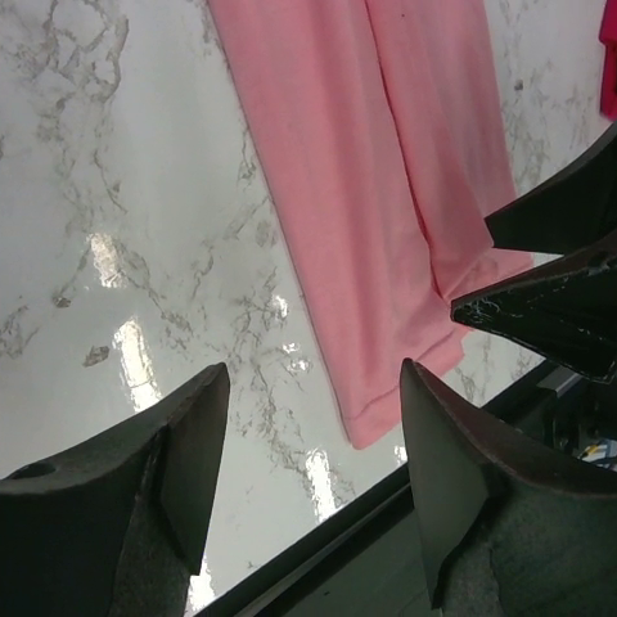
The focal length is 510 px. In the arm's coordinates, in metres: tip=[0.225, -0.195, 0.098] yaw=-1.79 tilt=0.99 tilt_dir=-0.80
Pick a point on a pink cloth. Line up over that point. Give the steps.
Pink cloth: pixel (370, 97)
Going straight down, the gripper lands at: (180, 338)
Offset right in the picture ≈ 0.110 m
Offset up in the picture ≈ 0.121 m
Picture right, in the arm's axes = (cos(yaw), sin(yaw)) = (cos(-1.79), sin(-1.79)) = (-0.217, -0.976)
Picture up, in the arm's axes = (-sin(yaw), cos(yaw)) = (0.976, -0.217)
Move = offset right × picture right + offset up × picture up = 0.110 × (-0.217, -0.976) + 0.121 × (0.976, -0.217) = (0.094, -0.134) m
Goal = tip + move = (0.225, -0.195) + (0.094, -0.134) = (0.319, -0.329) m
Distance to move = √(0.094² + (-0.134)²) = 0.164 m
Lined up before moving (within 0.02 m)? 0.164 ≥ 0.02, so no
